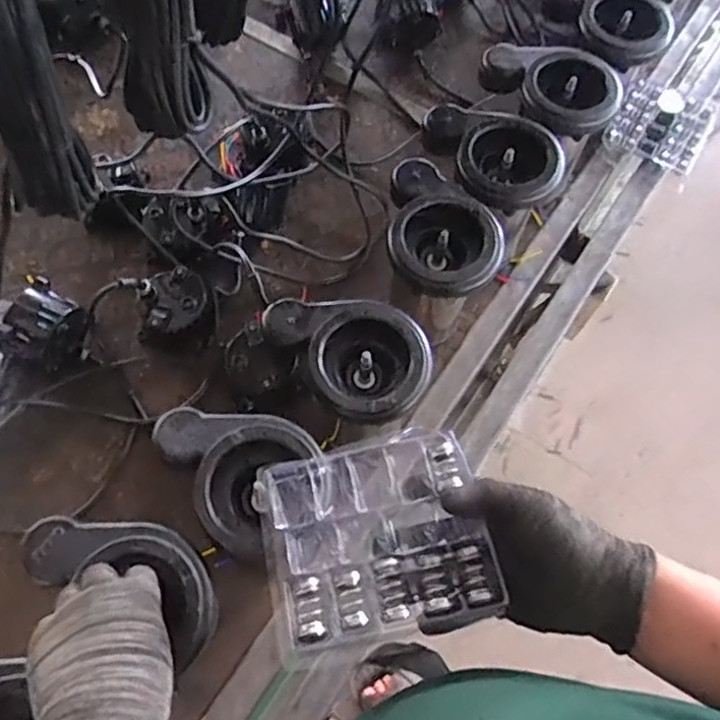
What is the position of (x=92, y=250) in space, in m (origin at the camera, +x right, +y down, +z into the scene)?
(-0.369, -0.151, 0.867)

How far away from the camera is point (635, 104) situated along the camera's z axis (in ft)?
3.241

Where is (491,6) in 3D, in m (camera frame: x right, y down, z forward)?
(0.226, -0.608, 1.079)

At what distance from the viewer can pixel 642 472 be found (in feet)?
5.496

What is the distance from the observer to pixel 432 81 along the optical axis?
1.017 metres

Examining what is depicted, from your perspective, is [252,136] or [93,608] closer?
[93,608]

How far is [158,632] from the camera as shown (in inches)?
17.92

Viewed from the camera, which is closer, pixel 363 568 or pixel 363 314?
pixel 363 568

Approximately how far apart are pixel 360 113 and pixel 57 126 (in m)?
0.662

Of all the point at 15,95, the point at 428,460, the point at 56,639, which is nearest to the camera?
the point at 15,95

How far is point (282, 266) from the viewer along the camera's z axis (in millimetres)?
883

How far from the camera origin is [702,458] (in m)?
1.756

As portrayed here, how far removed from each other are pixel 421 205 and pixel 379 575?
0.386 m

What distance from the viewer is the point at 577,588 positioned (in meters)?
0.474

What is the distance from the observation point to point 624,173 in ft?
3.192

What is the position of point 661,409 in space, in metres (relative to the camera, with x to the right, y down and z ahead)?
(0.834, 0.130, 1.867)

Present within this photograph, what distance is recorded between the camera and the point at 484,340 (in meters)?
0.850

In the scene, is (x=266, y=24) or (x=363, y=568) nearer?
(x=363, y=568)

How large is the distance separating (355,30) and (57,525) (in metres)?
0.831

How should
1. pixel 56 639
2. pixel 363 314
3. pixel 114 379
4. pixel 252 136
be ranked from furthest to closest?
pixel 252 136 → pixel 114 379 → pixel 363 314 → pixel 56 639

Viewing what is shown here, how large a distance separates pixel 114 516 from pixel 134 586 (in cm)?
31.5

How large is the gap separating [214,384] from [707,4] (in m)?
1.064

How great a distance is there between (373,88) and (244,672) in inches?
32.56
